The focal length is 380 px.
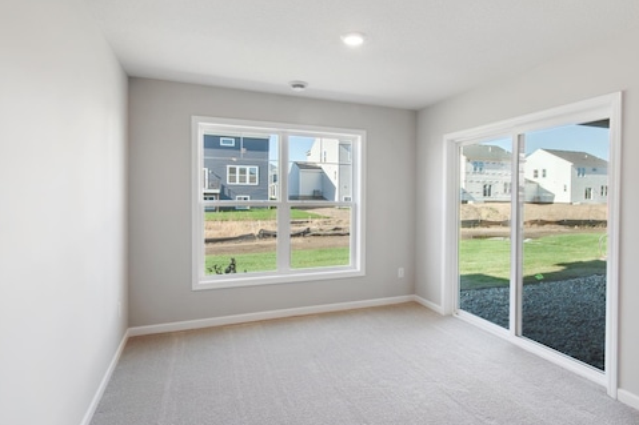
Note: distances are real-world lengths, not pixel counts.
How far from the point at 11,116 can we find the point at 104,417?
1907 millimetres

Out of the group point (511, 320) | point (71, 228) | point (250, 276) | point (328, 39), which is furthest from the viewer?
point (250, 276)

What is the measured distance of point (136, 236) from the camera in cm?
381

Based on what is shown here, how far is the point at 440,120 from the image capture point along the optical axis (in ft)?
13.9

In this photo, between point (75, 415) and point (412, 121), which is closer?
point (75, 415)

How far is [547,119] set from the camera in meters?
2.97

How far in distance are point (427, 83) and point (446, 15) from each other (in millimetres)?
1387

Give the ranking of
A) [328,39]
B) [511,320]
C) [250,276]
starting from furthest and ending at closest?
[250,276] → [511,320] → [328,39]

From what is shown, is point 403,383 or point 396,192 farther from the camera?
point 396,192

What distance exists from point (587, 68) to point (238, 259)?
3.62 m

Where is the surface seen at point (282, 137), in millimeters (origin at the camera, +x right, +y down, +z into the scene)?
(-401, -845, 4298)

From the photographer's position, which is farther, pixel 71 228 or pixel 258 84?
pixel 258 84

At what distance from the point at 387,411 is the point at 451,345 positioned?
1237 millimetres

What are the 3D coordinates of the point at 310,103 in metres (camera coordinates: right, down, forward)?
(-0.09, -1.24, 4.28)

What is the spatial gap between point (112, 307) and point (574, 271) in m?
3.63

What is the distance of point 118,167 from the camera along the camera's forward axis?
327 cm

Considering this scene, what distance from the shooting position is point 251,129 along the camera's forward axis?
13.7 ft

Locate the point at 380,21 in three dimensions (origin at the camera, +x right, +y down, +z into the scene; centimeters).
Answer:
(39, -121, 234)

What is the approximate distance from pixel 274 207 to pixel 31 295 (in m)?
2.85

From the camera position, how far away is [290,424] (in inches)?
92.3

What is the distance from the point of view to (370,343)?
3508mm

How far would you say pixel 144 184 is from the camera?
380 centimetres

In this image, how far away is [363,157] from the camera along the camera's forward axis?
14.8ft
